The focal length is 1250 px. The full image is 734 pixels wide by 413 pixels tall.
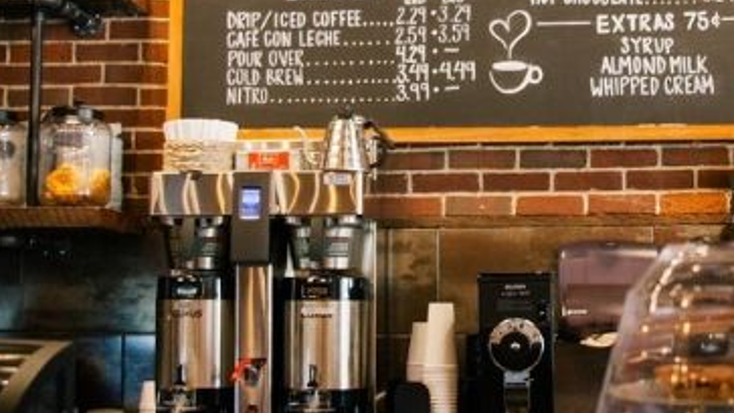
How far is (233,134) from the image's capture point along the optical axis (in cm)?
344

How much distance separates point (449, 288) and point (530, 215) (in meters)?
0.32

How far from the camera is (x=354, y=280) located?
3088mm

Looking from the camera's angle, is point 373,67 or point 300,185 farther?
point 373,67

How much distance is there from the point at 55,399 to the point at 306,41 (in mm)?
1950

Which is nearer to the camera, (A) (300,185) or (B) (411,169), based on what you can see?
(A) (300,185)

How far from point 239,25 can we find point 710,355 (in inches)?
98.7

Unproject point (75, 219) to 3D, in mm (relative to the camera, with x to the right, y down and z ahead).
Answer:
(-764, 32, 3402)

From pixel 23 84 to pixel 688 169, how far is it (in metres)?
2.01

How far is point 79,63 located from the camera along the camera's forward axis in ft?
12.7

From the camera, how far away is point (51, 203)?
11.5 feet

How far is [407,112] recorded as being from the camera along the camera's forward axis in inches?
144

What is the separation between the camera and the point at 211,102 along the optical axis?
3.71 m

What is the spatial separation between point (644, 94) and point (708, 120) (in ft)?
0.66

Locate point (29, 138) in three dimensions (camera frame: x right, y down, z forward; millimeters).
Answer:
(-940, -193, 3601)

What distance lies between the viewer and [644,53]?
356cm

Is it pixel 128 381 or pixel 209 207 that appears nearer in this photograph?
pixel 209 207

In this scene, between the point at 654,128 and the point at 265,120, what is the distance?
3.70 ft

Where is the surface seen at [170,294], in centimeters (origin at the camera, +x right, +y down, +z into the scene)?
(-47, 21, 311)

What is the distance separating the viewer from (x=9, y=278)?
380cm

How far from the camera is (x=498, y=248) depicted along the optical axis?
3.60 m
